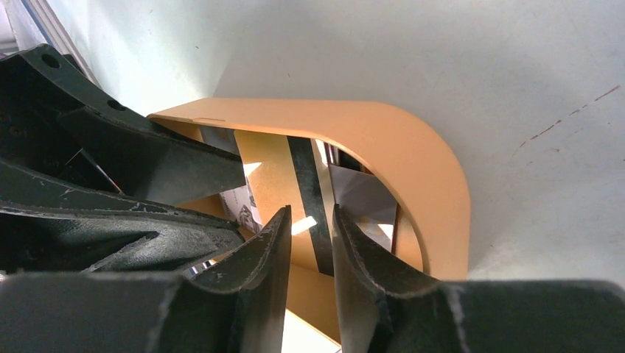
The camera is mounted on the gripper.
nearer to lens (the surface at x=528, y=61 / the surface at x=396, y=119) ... the surface at x=528, y=61
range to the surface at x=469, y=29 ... 9.1 cm
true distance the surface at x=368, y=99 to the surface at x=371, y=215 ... 4.7 cm
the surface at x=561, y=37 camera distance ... 7.9 cm
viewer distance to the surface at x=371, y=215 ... 13.3 cm
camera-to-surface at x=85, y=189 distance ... 12.5 cm
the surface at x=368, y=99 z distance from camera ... 12.5 cm
